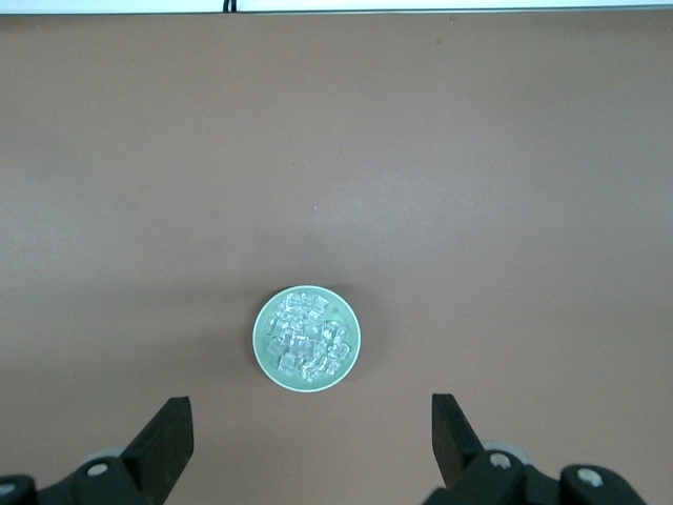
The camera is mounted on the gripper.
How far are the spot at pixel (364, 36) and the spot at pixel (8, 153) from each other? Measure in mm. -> Roughly 504mm
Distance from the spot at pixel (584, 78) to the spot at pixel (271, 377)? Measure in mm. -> Roughly 583mm
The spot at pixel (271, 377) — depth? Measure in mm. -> Roughly 504mm
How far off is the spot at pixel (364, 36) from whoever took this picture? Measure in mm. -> Roughly 550mm
